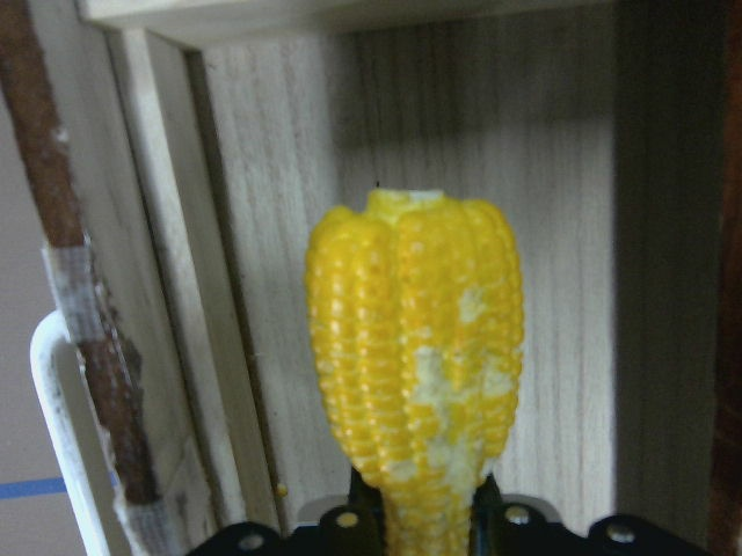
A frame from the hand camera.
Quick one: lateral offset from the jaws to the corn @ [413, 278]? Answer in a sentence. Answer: Measured left/right from the fingertips, the corn sits 0.4 cm left.
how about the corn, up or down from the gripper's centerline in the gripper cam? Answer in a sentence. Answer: To face the corn head-on, the arm should shift in its camera frame up.
